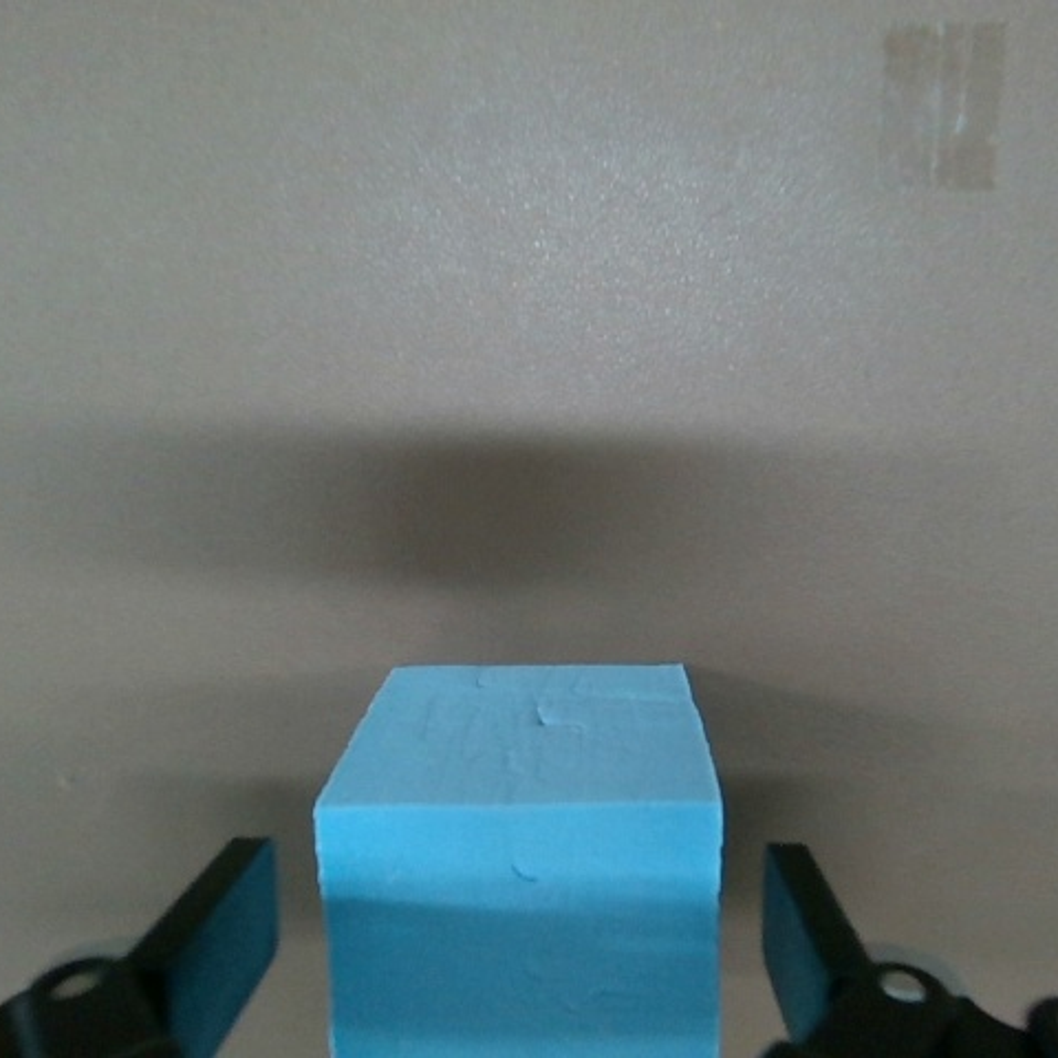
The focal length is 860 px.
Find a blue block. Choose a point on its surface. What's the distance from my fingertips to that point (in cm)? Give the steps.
Where the fingertips would meet: at (521, 861), depth: about 16.4 cm
Blue block: at (519, 847), depth: about 12.5 cm
Forward = object depth - fingertip depth = 12.5 - 16.4 = -3.9 cm
Right of the fingertips: about 0.2 cm
Down from the fingertips: about -1.7 cm
Straight-line distance = sqrt(forward^2 + right^2 + down^2) = sqrt((-3.9)^2 + 0.2^2 + (-1.7)^2) = 4.3 cm
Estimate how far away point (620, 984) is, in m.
0.13
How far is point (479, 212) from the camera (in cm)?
15.9
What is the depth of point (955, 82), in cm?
15.5
